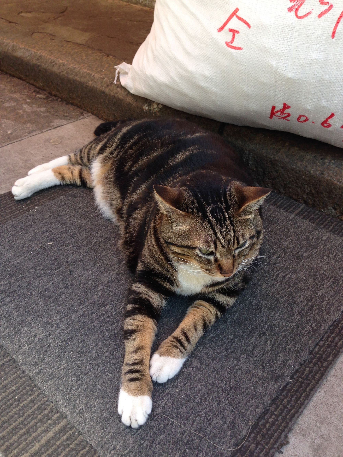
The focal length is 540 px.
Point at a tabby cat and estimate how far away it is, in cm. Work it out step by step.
Location: (165, 233)
Edge pixels: (144, 420), (153, 121)
Apparent span = sqrt((153 - 144)^2 + (420 - 121)^2) = 299 px
True span ≈ 35.5 cm
Distance = focal length * true span / apparent span = 540 * 35.5 / 299 = 64.1 cm
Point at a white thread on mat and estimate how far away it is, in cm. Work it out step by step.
Location: (207, 438)
Edge pixels: (161, 415), (243, 443)
Apparent span = sqrt((243 - 161)^2 + (443 - 415)^2) = 87 px
True span ≈ 8.7 cm
Distance = focal length * true span / apparent span = 540 * 8.7 / 87 = 54.0 cm
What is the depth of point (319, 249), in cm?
73.9
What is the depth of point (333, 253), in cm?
73.3
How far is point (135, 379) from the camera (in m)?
0.568
